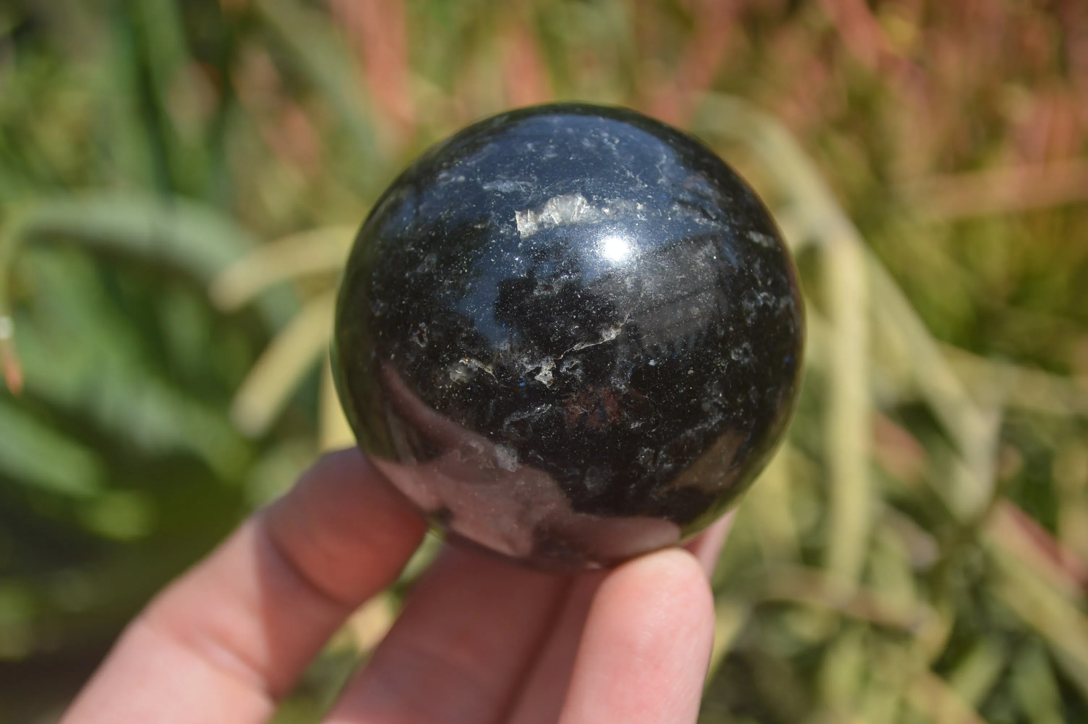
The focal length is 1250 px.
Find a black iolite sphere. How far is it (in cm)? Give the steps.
Position in the image: (568, 336)
Edge pixels: (336, 317), (800, 356)
Apparent size = sqrt((800 - 336)^2 + (356 - 317)^2) = 466 px
Physical size ≈ 5.8 cm
Distance from the camera = focal length * physical size / apparent size = 1250 * 5.8 / 466 = 15.6 cm
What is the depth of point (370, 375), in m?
0.159
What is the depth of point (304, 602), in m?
0.198
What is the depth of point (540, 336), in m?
0.151
